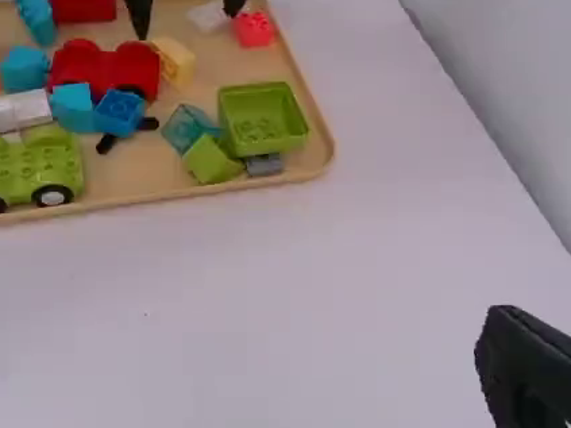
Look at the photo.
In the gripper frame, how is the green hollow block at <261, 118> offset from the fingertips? 2.6 cm right / 10.1 cm down / 33.9 cm forward
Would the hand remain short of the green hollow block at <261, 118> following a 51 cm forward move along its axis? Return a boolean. False
